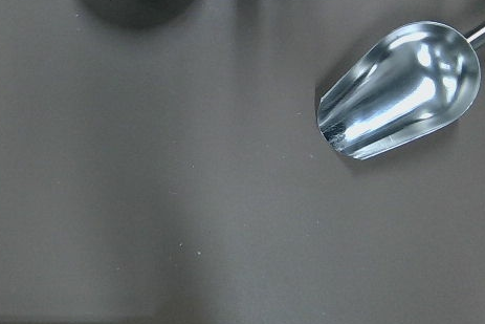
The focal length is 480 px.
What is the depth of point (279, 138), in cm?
47.2
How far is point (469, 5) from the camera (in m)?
0.48
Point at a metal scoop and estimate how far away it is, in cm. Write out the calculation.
Pixel: (415, 82)
Edges: (422, 21), (462, 113)
Size in pixels = √((462 - 422)² + (113 - 21)²) = 100 px
Physical size ≈ 9.1 cm
Distance = focal length × physical size / size in pixels = 480 × 9.1 / 100 = 43.7 cm
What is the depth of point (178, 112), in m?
0.47
